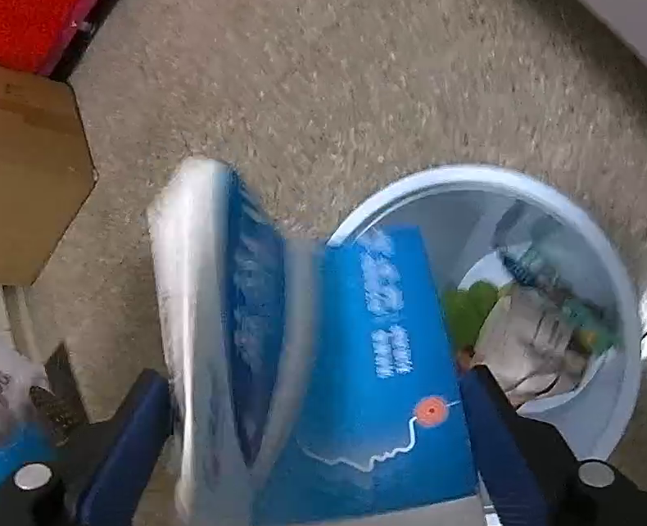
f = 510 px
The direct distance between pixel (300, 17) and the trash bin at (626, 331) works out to 68.2cm.
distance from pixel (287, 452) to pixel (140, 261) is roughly 88.9cm
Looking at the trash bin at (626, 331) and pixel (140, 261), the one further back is pixel (140, 261).
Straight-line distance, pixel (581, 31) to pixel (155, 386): 61.9cm.
